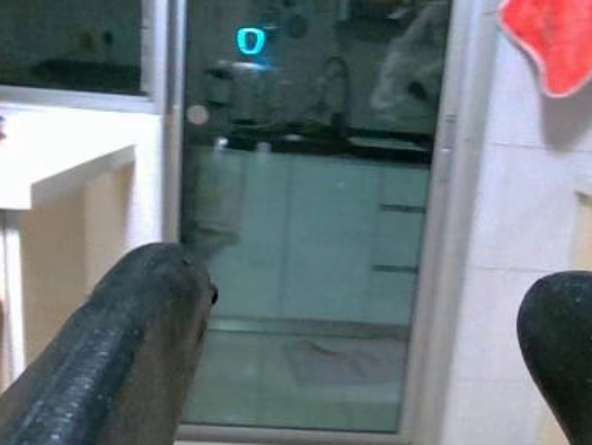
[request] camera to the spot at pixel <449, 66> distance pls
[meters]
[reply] Around 1.282m.
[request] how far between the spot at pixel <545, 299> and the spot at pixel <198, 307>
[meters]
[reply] Around 0.051m.
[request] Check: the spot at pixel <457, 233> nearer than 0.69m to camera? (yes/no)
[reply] No.
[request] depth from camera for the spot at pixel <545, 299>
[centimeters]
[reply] Around 9.5cm.
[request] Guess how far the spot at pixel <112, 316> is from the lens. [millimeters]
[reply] Around 74mm.
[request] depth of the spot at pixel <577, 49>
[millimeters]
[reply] Around 1133mm.
